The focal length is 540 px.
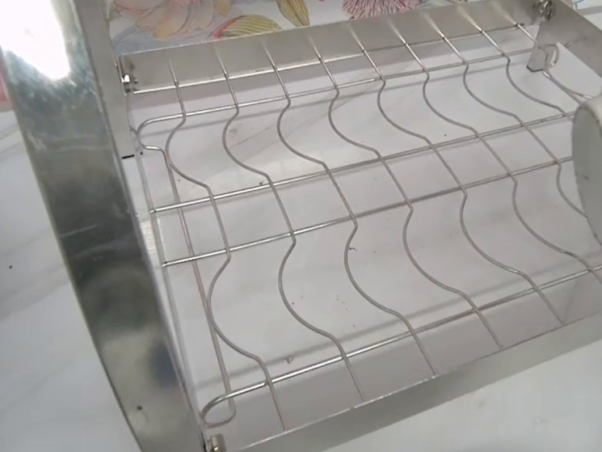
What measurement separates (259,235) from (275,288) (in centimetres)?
4.2

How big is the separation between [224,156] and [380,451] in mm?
238

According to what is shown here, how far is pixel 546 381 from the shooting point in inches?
11.68

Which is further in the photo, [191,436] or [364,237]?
[364,237]

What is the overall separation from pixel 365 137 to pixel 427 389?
0.242m

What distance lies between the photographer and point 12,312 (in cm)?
33.9

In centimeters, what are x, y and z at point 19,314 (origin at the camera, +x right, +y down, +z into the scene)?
(-16.1, 4.9, 33.8)

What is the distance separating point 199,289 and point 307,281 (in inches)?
2.61

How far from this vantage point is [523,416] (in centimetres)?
28.4

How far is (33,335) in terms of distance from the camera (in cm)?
32.9

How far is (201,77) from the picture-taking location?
1.354 feet

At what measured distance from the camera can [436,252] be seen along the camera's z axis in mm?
356

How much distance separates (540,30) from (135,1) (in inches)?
14.21

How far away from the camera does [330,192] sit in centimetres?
39.6

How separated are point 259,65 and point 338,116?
76mm

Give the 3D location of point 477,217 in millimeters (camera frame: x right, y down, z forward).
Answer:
(127, -6, 376)

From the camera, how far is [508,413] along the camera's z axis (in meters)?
0.285

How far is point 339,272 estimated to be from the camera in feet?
1.142

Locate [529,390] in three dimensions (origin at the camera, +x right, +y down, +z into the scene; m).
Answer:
(0.130, 0.087, 0.293)
